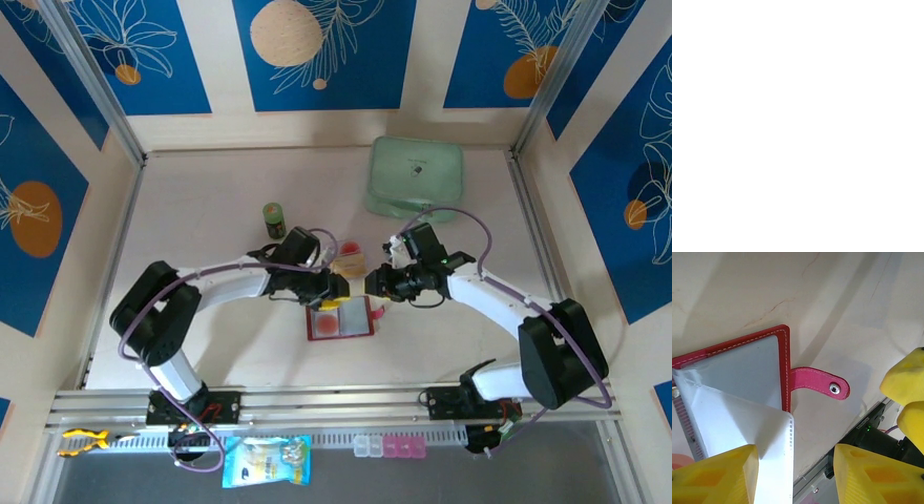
Taking depth into account, what's the distance between the sleeve leaf at column 768, row 433 and the surface at column 726, row 275? No need to be exact. Answer: 0.08 m.
Taking depth into account, what's the distance between the surface at column 710, row 294 and the surface at column 738, row 426? No need to be exact. Answer: 0.06 m.
Taking depth into account, what's the distance between the surface at column 847, row 266 and the surface at column 690, row 310? No need to be exact. Answer: 0.13 m.
Taking depth into account, what's the distance between the surface at column 892, row 321 and the surface at column 702, row 324? No need to be exact. Answer: 0.27 m.
Looking from the camera, how much further away is the surface at column 892, row 321 than the surface at column 702, row 324? No need to be exact. Answer: 0.20 m.
